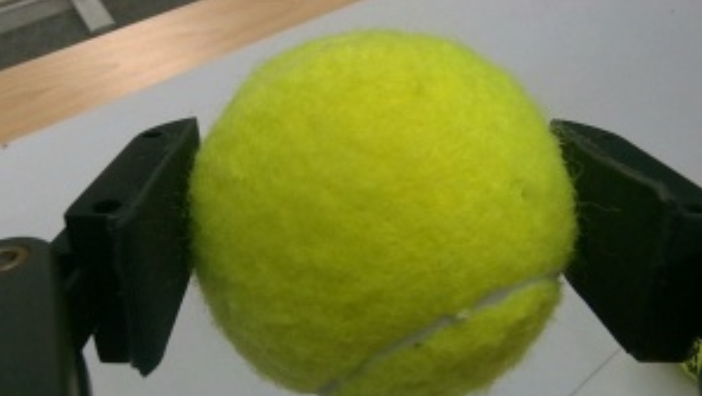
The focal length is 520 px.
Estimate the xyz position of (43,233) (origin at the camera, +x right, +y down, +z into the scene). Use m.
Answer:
(-0.165, 0.019, 0.271)

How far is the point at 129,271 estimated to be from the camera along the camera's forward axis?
0.252 feet

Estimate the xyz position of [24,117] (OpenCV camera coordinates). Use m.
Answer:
(-0.228, -0.056, 0.353)

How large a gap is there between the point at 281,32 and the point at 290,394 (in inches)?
11.80

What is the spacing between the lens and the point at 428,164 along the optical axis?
7.7 centimetres

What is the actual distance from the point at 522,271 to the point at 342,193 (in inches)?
1.23

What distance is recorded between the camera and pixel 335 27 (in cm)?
39.5

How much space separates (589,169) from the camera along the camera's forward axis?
0.312 ft

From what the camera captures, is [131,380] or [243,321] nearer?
[243,321]

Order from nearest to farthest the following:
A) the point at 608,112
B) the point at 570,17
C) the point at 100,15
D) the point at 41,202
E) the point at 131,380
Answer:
1. the point at 131,380
2. the point at 41,202
3. the point at 608,112
4. the point at 570,17
5. the point at 100,15

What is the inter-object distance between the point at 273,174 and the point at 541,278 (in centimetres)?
4.7

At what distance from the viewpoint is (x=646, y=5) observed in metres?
0.437

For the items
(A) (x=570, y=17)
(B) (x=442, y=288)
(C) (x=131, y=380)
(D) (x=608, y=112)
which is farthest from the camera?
(A) (x=570, y=17)

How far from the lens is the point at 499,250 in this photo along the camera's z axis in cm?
7.9

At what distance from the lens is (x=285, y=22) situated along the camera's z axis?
43.2 cm

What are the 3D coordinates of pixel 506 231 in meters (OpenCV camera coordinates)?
(0.024, 0.005, 0.079)

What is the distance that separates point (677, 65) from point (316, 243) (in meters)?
0.415

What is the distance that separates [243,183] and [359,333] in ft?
0.099

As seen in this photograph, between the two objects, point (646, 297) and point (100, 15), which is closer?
point (646, 297)

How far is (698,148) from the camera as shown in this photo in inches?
13.34

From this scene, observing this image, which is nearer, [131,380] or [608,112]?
[131,380]

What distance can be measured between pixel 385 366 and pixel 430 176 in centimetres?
3.0

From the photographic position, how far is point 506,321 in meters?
0.081
